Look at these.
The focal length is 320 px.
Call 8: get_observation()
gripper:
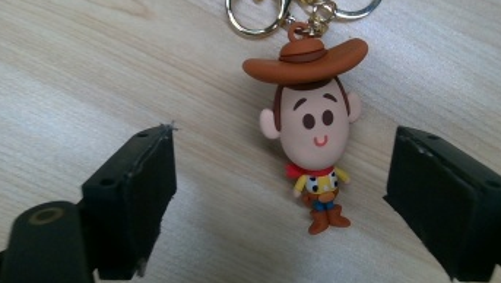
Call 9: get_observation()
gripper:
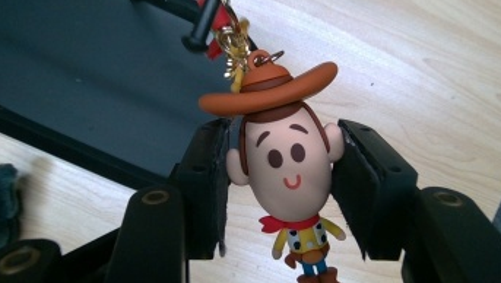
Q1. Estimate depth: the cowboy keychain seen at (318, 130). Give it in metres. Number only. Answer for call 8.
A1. 0.09

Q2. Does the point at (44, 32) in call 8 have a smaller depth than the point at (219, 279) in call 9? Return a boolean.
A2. True

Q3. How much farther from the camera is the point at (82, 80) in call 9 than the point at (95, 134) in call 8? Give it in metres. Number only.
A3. 0.14

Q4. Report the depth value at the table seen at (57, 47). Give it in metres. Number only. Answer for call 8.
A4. 0.12

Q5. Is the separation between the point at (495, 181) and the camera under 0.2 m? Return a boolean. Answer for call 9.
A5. False

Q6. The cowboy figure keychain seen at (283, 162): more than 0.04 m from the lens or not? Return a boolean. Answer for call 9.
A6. True

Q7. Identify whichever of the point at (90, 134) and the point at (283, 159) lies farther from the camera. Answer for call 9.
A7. point at (90, 134)

